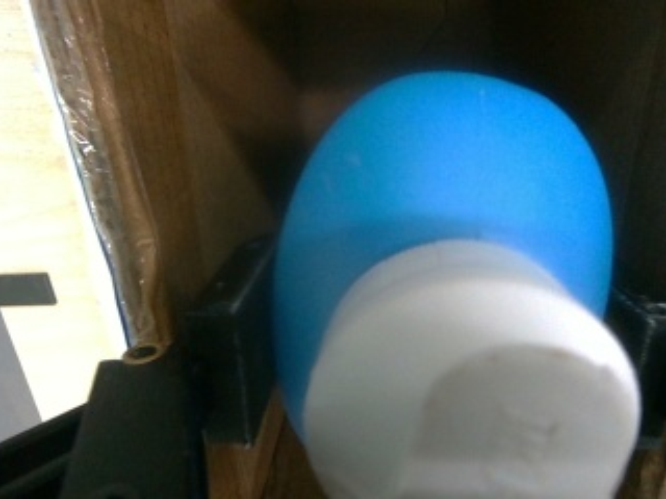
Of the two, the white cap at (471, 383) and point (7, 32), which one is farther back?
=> It would be point (7, 32).
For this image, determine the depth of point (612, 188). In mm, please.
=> Approximately 87 mm.
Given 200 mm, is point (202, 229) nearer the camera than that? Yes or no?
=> yes
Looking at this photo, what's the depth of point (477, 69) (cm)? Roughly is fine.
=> Around 21 cm.
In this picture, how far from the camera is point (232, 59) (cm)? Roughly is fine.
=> 11 cm, roughly.
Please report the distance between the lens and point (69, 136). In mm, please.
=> 62 mm, roughly.
